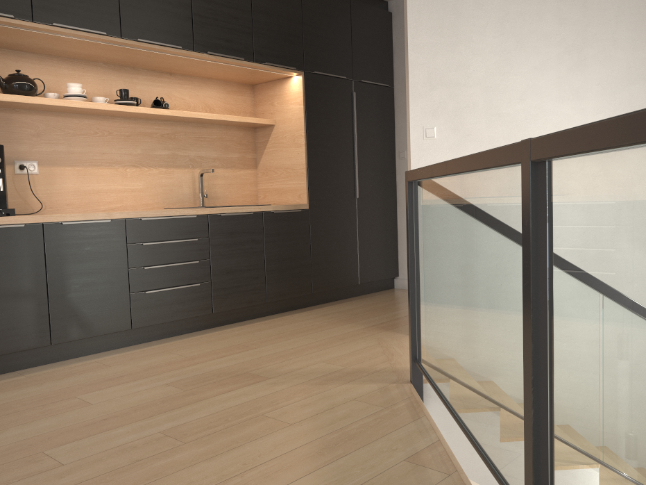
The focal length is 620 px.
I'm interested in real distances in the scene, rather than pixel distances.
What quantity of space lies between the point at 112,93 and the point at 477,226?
11.0 ft

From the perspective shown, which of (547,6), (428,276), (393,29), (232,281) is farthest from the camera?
(393,29)

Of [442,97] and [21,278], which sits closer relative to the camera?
[21,278]

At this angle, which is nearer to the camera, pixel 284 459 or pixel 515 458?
pixel 515 458

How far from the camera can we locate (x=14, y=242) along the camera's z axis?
10.9ft

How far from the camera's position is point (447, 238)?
7.18 feet

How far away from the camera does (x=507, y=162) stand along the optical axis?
1.45 meters

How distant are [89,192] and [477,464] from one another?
303 centimetres

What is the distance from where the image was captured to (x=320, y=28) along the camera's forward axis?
16.5 feet

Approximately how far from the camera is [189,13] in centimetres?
411

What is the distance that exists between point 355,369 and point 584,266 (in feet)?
7.14

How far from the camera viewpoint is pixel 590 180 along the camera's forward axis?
109cm

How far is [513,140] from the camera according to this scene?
3.82m

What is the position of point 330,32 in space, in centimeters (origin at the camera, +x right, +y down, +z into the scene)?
(6, -174, 512)

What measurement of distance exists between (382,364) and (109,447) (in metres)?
1.48

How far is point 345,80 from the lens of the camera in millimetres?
5275

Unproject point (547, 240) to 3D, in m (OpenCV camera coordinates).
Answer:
(0.47, 0.00, 1.29)

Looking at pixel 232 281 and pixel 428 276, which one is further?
pixel 232 281

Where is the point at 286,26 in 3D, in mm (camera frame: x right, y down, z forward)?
(-278, -1662, 4757)

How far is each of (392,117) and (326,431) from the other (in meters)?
3.96

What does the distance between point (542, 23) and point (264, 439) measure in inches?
118

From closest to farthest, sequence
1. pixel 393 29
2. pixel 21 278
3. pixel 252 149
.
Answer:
pixel 21 278 < pixel 252 149 < pixel 393 29

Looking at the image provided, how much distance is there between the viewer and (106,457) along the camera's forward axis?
7.18 ft
